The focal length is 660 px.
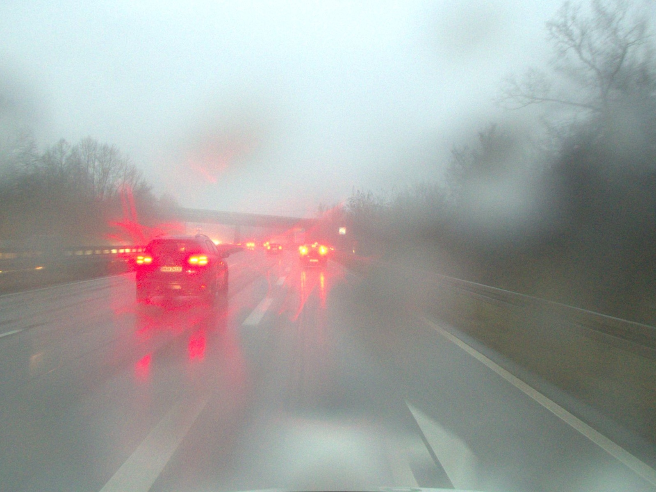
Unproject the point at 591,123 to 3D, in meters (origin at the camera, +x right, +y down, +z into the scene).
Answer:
(7.90, -3.50, 19.73)

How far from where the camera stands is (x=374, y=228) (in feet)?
209

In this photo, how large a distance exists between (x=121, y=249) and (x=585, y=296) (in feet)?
54.7

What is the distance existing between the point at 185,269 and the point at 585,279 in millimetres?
15501

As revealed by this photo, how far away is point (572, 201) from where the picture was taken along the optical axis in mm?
19673

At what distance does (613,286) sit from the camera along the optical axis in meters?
21.4

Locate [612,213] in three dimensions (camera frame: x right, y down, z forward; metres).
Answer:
(8.32, -0.90, 19.27)

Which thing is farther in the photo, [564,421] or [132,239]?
[132,239]

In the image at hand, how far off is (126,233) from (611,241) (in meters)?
14.0

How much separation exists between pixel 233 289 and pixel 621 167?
12.6 m

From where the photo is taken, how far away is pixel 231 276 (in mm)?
14738

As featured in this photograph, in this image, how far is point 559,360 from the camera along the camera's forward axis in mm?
8442

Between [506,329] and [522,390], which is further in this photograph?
[506,329]

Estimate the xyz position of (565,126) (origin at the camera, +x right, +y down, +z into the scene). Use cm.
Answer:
(705, -339, 1956)

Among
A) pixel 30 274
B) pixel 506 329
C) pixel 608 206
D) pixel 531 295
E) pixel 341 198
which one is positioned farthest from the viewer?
pixel 341 198

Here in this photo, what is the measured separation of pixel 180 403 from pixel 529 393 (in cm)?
360

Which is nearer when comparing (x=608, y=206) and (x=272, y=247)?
(x=608, y=206)

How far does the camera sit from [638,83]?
63.5ft

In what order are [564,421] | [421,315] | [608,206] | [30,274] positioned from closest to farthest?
[564,421] < [421,315] < [608,206] < [30,274]

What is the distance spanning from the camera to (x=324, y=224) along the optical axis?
6383 centimetres

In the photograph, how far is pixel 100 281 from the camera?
1410 cm

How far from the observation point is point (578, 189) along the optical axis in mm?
18877

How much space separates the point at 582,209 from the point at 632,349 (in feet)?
39.8
